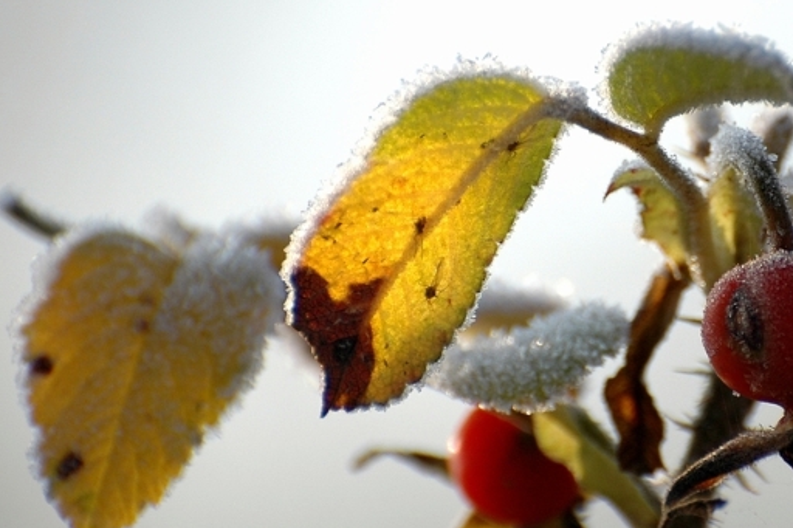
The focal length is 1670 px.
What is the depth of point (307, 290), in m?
0.181
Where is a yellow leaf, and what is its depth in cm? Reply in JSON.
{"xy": [415, 234], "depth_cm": 18.5}
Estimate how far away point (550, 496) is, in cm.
27.7
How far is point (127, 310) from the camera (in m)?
0.214
